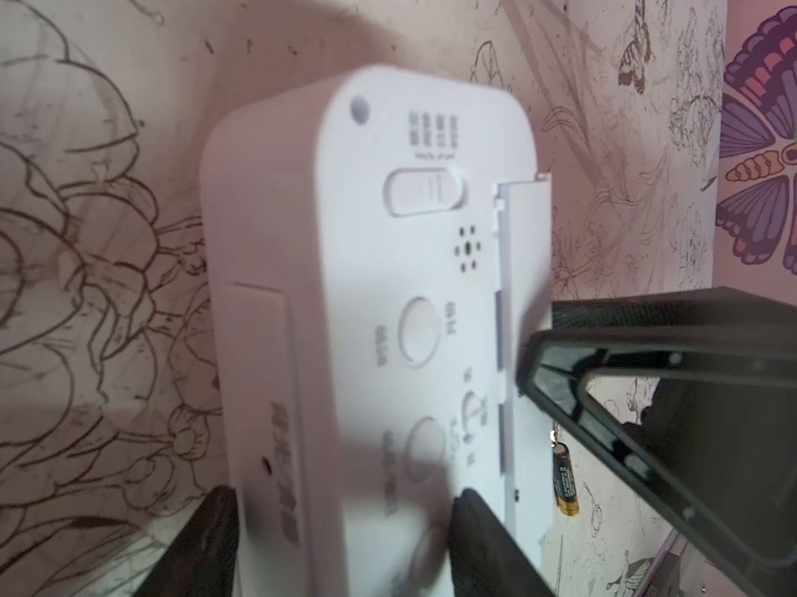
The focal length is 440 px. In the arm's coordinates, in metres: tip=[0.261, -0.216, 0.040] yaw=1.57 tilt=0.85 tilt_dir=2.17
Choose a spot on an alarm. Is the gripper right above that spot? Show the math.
Alarm: at (351, 299)
Spot straight below the gripper: (345, 513)
Offset right in the image ~ -0.014 m
Offset up in the image ~ 0.046 m
Image right, in the arm's axes = (cos(yaw), sin(yaw)) = (cos(1.57), sin(1.57)) = (0.001, 1.000)
Image up, in the arm's axes = (-sin(yaw), cos(yaw)) = (-1.000, 0.001)
Move = offset right * image right + offset up * image up = -0.014 * (0.001, 1.000) + 0.046 * (-1.000, 0.001) = (-0.046, -0.014) m
Goal = tip + move = (0.261, -0.216) + (-0.046, -0.014) = (0.215, -0.230) m
Distance to move = sqrt((-0.046)**2 + (-0.014)**2) = 0.048 m
Lined up (within 0.02 m)? 0.048 >= 0.02, so no
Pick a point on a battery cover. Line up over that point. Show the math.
Battery cover: at (528, 259)
Spot straight below the gripper: (345, 513)
Offset right in the image ~ 0.046 m
Offset up in the image ~ 0.051 m
Image right, in the arm's axes = (cos(yaw), sin(yaw)) = (cos(1.57), sin(1.57)) = (0.001, 1.000)
Image up, in the arm's axes = (-sin(yaw), cos(yaw)) = (-1.000, 0.001)
Move = offset right * image right + offset up * image up = 0.046 * (0.001, 1.000) + 0.051 * (-1.000, 0.001) = (-0.051, 0.046) m
Goal = tip + move = (0.261, -0.216) + (-0.051, 0.046) = (0.210, -0.170) m
Distance to move = sqrt((-0.051)**2 + 0.046**2) = 0.069 m
Already lined up (within 0.02 m)? 0.069 >= 0.02, so no
